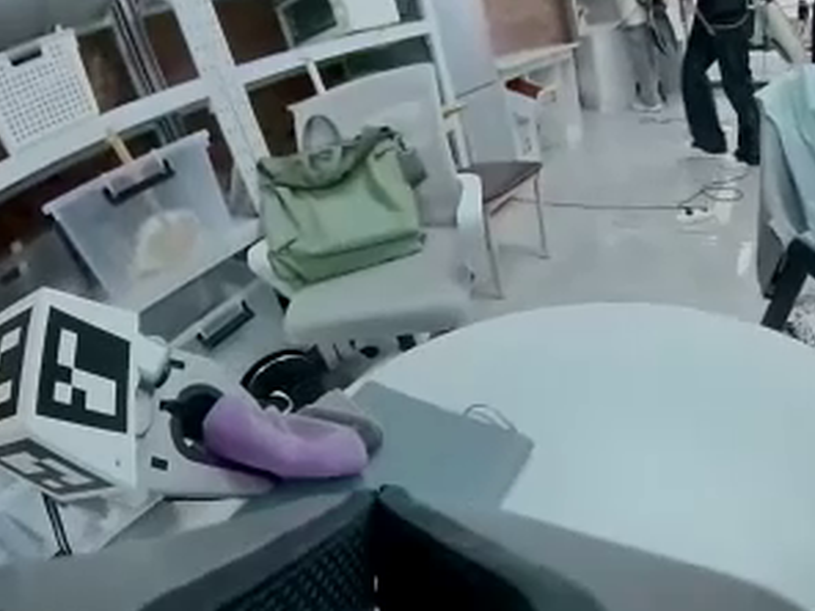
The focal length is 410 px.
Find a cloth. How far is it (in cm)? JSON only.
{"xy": [279, 444], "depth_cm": 25.1}
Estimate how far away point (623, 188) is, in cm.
210.3
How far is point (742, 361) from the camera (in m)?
0.260
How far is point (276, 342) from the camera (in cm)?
129.9
